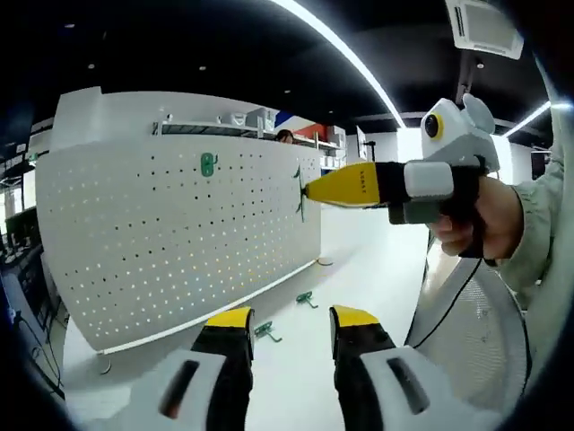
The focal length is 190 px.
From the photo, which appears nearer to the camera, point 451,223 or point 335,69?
point 451,223

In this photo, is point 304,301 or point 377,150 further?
point 377,150

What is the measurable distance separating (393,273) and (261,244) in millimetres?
399

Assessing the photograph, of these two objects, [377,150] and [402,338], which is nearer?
[402,338]

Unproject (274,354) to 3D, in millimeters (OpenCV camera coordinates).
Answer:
(-26, 228, 262)

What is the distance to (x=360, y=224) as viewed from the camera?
1.087 metres

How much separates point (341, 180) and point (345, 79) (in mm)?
3697

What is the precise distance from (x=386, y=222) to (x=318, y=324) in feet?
3.158

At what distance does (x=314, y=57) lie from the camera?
2.027 meters

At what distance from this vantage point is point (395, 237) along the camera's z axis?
2.669 feet

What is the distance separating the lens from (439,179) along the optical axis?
0.085 m

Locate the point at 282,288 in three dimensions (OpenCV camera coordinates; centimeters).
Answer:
(-2.1, 18.2, 47.6)

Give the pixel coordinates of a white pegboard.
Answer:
[179, 234]

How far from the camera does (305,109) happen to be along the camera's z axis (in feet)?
12.749

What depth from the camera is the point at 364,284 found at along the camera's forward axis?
466 mm

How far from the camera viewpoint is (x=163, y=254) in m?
0.270

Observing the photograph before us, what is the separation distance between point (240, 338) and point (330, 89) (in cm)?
402.1

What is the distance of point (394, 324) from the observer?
0.299 m
